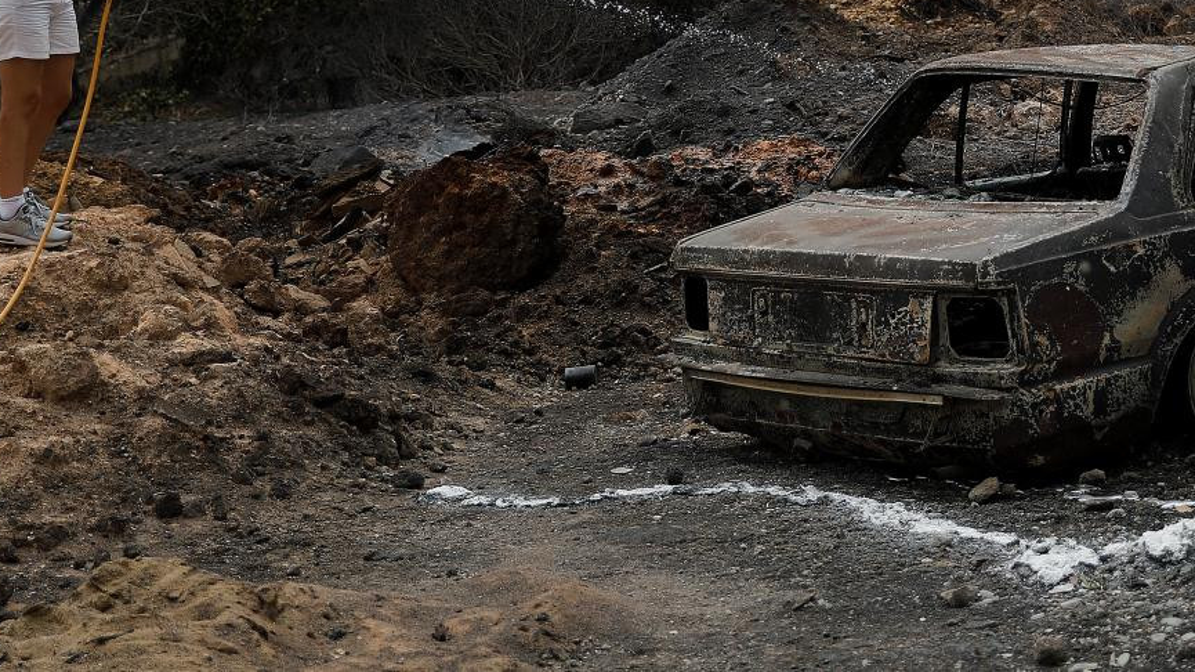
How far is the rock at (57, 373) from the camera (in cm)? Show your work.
Edge pixels: (16, 373), (101, 373)
Real size ≈ 35.3 cm
Apparent size = 101 - 16 = 85 px
Focal length ≈ 1880 px
Depth = focal length * real size / apparent size = 1880 * 35.3 / 85 = 780.8 cm
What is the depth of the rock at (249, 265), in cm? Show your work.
Edge pixels: (217, 269), (274, 269)
Real size ≈ 29.7 cm
Apparent size = 274 - 217 = 57 px
Depth = focal length * real size / apparent size = 1880 * 29.7 / 57 = 979.6 cm
